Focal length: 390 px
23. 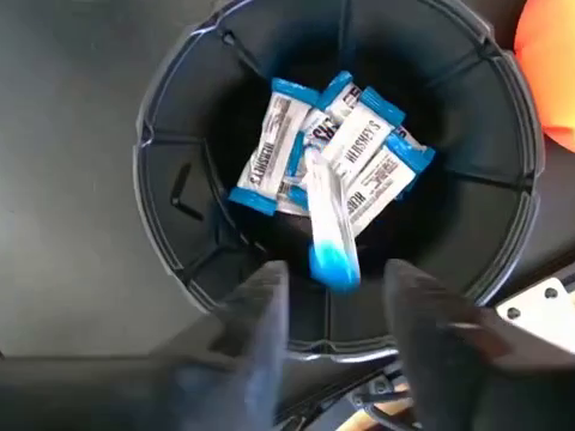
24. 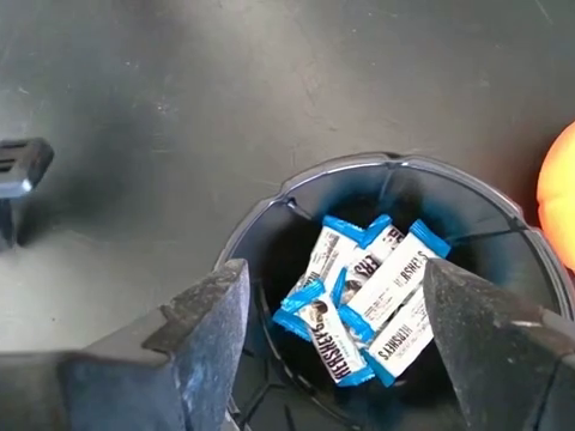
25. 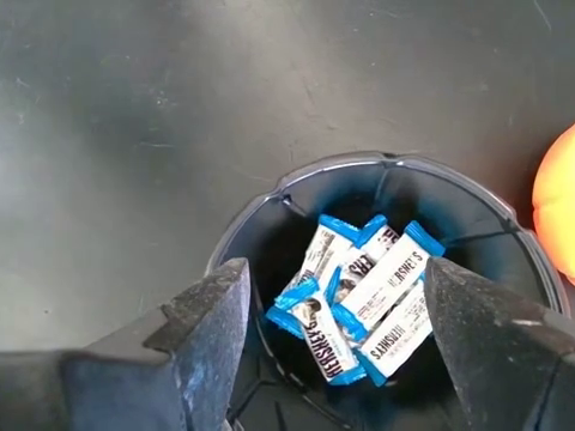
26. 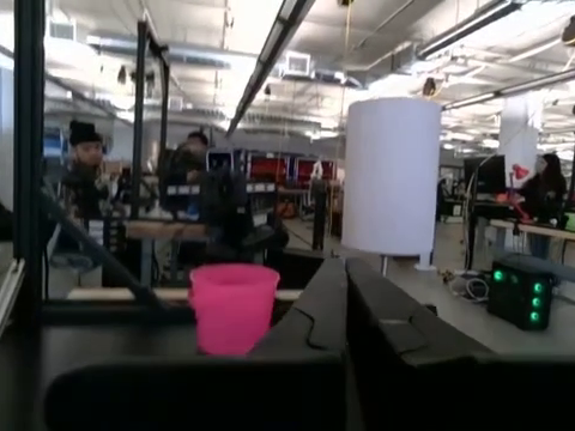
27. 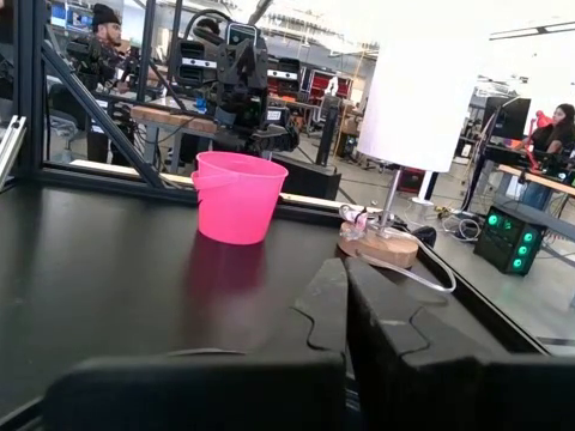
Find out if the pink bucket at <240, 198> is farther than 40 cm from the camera yes
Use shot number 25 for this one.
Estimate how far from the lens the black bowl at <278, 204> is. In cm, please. Its depth is about 21.3 cm.
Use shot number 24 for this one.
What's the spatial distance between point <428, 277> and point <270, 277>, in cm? roughly 19.3 cm
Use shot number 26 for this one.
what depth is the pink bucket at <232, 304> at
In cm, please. Approximately 57.5 cm.
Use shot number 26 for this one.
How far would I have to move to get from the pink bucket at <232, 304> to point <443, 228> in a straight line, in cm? 520.1 cm or so.
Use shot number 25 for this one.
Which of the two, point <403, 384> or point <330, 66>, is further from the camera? Point <330, 66>, it's more distant.
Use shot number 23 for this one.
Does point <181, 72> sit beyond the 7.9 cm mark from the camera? yes
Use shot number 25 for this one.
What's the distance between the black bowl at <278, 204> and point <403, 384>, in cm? roughly 18.1 cm
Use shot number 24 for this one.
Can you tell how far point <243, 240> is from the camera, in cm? That's 20.1 cm.
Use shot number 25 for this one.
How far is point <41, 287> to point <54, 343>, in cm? That's roughly 5.2 cm.
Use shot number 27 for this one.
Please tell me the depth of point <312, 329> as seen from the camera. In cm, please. About 6.5 cm from the camera.
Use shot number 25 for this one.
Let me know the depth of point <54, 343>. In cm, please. I'd estimate 35.7 cm.
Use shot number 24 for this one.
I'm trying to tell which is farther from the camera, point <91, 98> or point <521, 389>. Point <91, 98> sits farther back.
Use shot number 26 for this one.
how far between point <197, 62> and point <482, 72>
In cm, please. About 353.8 cm, straight-line.
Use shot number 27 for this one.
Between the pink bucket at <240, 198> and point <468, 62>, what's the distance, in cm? Just about 37.8 cm.
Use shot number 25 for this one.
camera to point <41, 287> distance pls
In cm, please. About 36.4 cm from the camera.
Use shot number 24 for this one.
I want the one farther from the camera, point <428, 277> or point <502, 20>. That's point <502, 20>.
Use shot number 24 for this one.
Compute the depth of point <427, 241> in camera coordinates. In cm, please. Somewhere near 27.6 cm.
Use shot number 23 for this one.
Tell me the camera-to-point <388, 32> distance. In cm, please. Depth: 20.5 cm.
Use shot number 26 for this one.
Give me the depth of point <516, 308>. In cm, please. The camera is 306.9 cm from point <516, 308>.
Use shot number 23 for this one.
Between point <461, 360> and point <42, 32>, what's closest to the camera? Point <461, 360> is closest.
